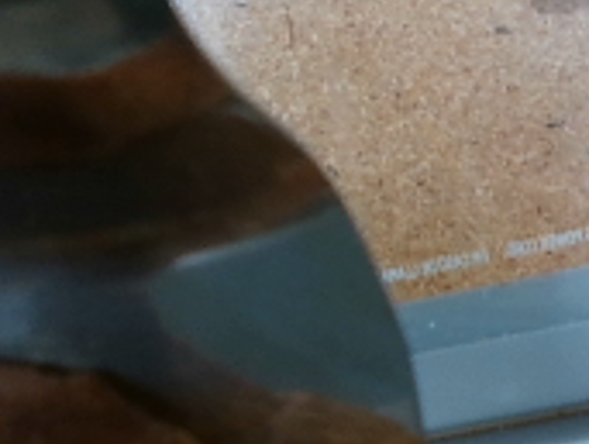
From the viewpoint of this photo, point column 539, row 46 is 9.5 inches away.
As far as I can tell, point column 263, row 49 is 9.7 inches from the camera.
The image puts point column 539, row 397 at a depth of 6.9 inches.
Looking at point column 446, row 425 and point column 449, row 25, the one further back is point column 449, row 25.
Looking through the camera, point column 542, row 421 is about 6.8 inches away.
